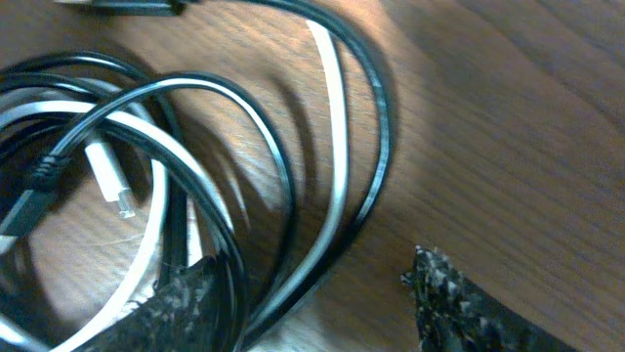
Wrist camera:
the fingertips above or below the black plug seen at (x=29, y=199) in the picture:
below
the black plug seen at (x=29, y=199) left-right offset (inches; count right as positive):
-3
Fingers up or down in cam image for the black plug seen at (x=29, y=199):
up
